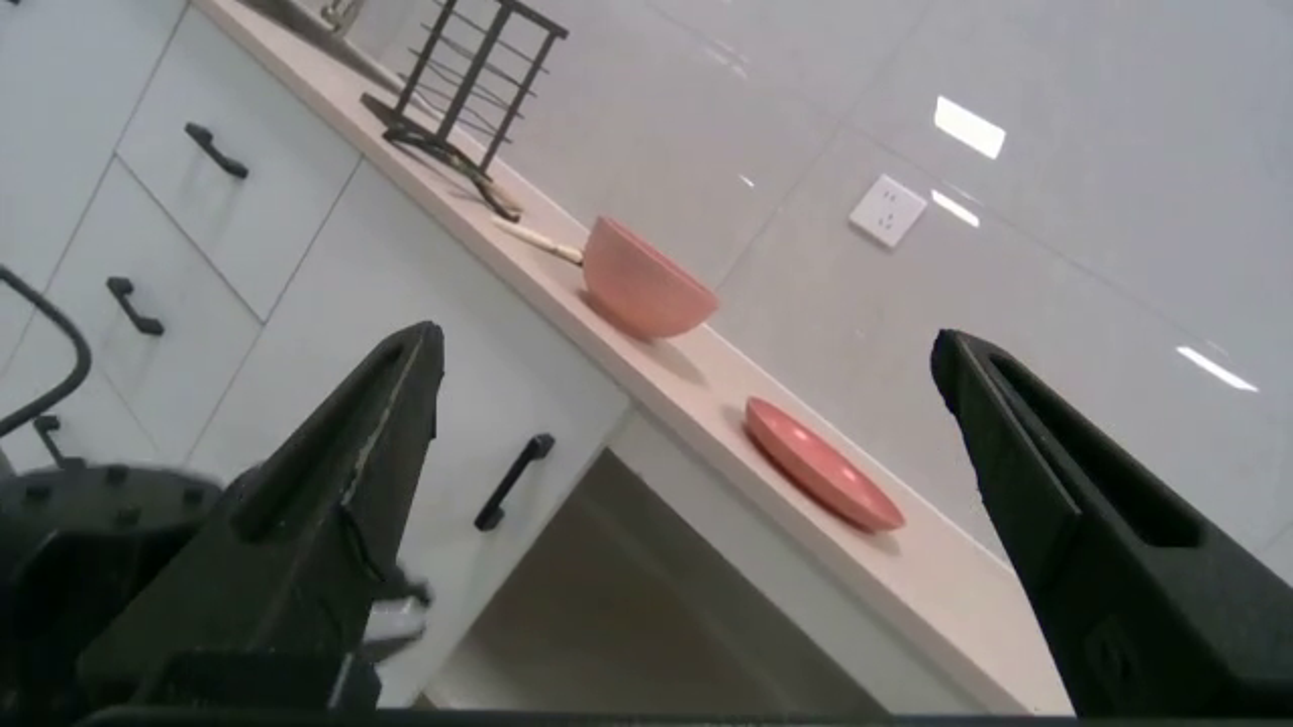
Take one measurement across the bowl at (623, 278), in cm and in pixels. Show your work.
Real size ~ 12.2 cm
Edge pixels: (584, 250), (690, 328)
Apparent size = sqrt((690 - 584)**2 + (328 - 250)**2) = 132 px
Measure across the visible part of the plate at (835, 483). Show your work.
Real size ~ 15.5 cm
Edge pixels: (745, 410), (892, 528)
Apparent size = sqrt((892 - 745)**2 + (528 - 410)**2) = 189 px
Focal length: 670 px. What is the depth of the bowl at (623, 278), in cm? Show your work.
Distance = focal length * real size / apparent size = 670 * 12.2 / 132 = 61.9 cm
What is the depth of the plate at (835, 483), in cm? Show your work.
Distance = focal length * real size / apparent size = 670 * 15.5 / 189 = 54.9 cm
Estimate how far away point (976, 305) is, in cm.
97.6
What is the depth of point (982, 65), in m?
0.99
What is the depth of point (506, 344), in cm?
59.4
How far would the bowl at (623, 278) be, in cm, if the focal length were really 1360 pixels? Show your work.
Distance = focal length * real size / apparent size = 1360 * 12.2 / 132 = 125.7 cm
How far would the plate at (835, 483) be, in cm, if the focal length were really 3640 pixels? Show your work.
Distance = focal length * real size / apparent size = 3640 * 15.5 / 189 = 298.5 cm
